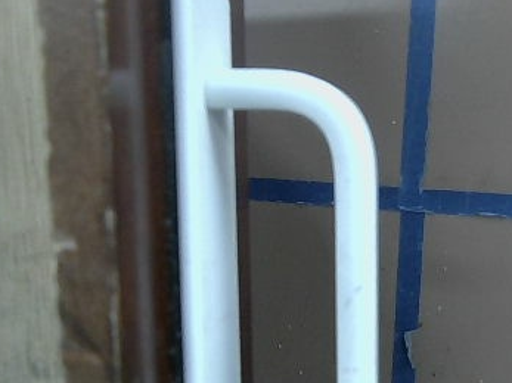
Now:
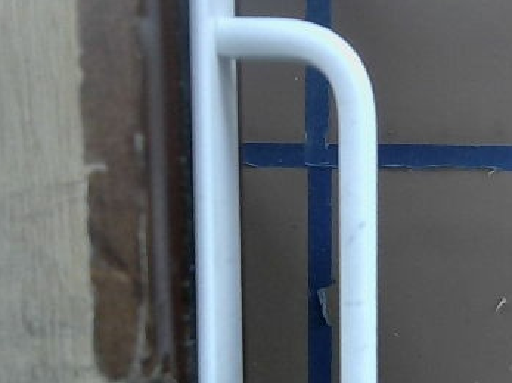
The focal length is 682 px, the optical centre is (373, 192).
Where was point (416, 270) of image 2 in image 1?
[505, 319]
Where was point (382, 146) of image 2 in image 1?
[476, 194]
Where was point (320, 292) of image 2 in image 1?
[406, 335]
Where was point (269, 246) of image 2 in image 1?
hidden
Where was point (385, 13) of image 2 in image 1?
[488, 63]
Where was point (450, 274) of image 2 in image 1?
out of view
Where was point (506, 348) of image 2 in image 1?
out of view
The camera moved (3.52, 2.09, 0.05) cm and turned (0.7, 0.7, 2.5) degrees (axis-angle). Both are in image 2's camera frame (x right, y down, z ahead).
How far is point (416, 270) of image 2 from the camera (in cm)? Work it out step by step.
Match in image 1: (505, 319)
Lens distortion: small
With the camera's turn undone = (505, 319) rotated by (-0.7, -0.7, -2.5) degrees = (502, 322)
Parallax in x = 502 - 416 = 86 px
Pixels from centre = 502 - 373 = 129 px
Depth = (focal length * move right - pixels from centre * move ahead) / parallax = (682 * 3.52 - 129 * 0.05) / 86 = (2400.64 - 6.45) / 86 = 2394.19 / 86 = 27.8 cm
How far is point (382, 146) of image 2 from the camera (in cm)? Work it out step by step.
Match in image 1: (476, 194)
Lens distortion: small
With the camera's turn undone = (476, 194) rotated by (-0.7, -0.7, -2.5) degrees = (468, 198)
Parallax in x = 468 - 382 = 86 px
Pixels from centre = 468 - 373 = 95 px
Depth = (focal length * move right - pixels from centre * move ahead) / parallax = (682 * 3.52 - 95 * 0.05) / 86 = (2400.64 - 4.75) / 86 = 2395.89 / 86 = 27.9 cm
